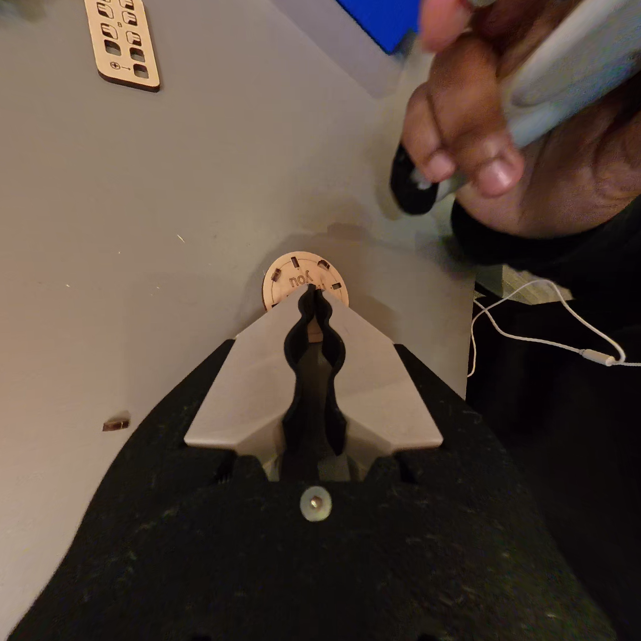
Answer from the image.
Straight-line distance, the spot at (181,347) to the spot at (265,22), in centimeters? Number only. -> 22.7
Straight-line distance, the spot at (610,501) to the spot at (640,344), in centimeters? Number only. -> 9.3
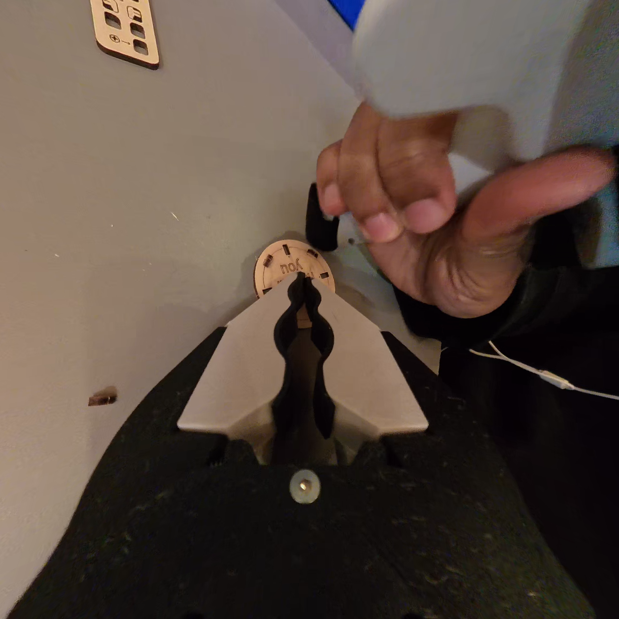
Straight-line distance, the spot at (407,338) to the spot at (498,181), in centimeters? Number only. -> 15.1
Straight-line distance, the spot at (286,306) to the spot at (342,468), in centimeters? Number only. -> 6.6
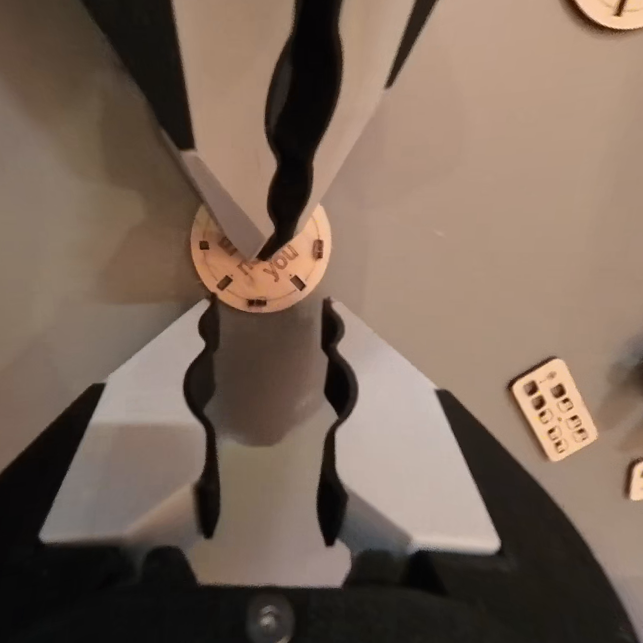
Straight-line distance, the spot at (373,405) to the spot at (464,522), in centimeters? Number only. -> 2.9
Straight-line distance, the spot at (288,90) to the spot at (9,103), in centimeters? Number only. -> 9.6
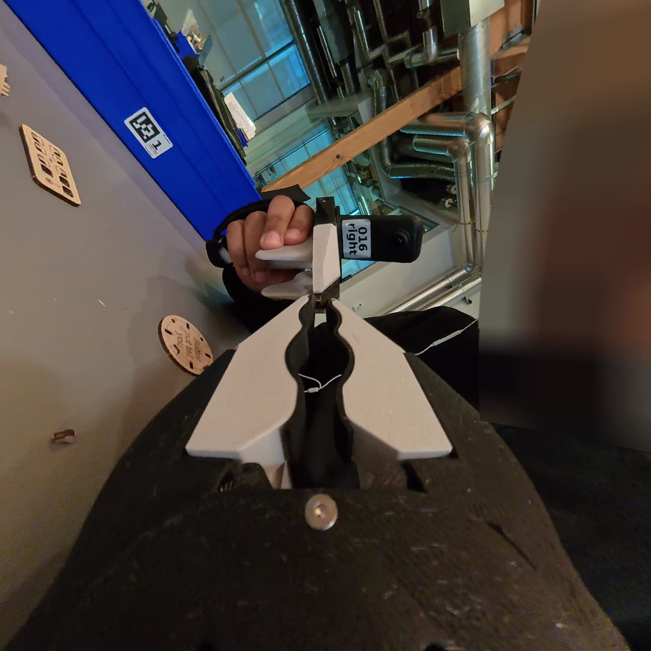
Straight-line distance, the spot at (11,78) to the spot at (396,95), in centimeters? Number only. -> 441.8
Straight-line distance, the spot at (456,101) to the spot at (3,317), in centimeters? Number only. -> 380.3
